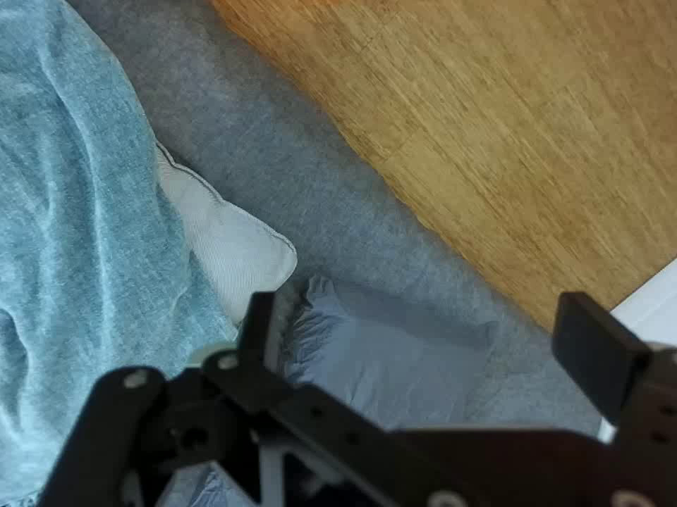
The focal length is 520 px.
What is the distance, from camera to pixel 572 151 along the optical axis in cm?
152.6

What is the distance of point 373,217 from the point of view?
0.985m

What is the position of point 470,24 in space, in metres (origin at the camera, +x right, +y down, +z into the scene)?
(0.330, -0.576, 1.319)

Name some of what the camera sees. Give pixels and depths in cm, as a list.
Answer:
- fleece (6, 212): 58.3 cm

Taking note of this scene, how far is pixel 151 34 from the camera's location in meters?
0.797

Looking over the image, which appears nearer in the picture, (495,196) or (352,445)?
(352,445)

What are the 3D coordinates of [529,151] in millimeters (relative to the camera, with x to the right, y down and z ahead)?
(545, -293, 1501)

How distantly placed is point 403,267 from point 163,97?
20.95 inches

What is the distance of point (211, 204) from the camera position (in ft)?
2.402

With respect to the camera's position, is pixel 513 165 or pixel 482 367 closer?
pixel 482 367

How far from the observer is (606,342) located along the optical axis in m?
0.135

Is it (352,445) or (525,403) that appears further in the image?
(525,403)

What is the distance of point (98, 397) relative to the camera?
3.97 inches

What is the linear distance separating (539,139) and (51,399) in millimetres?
1358

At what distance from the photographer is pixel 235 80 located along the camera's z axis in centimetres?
84.9

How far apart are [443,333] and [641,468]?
3.291ft

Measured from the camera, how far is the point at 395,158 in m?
1.432

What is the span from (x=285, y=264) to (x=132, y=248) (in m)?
0.246
